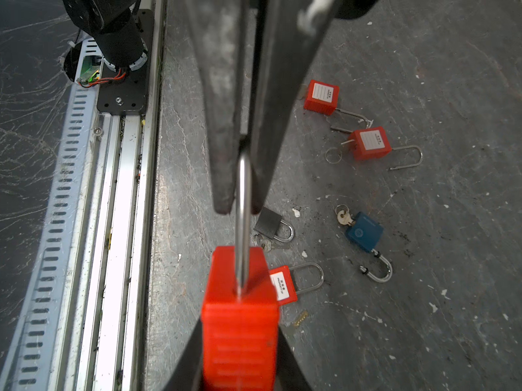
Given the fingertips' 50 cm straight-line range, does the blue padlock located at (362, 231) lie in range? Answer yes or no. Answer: Yes
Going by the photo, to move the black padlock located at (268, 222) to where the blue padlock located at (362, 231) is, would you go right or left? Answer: right
